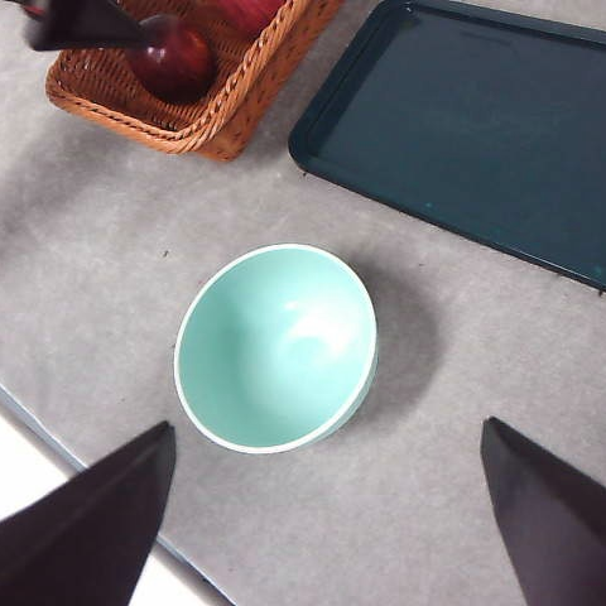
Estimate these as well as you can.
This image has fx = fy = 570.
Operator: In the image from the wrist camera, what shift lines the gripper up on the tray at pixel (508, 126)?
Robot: right: 0.117 m, up: 0.044 m
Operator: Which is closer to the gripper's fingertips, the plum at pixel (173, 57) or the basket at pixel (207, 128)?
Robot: the basket
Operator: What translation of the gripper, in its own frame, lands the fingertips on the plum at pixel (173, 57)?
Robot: left: 0.115 m, up: 0.088 m, forward: 0.359 m
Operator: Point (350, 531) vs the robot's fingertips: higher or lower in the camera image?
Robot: lower
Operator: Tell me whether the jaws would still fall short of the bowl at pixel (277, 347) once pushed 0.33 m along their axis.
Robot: no
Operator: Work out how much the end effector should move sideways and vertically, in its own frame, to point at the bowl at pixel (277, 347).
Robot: left: 0.033 m, down: 0.089 m
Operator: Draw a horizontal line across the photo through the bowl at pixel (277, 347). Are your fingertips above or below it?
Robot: below
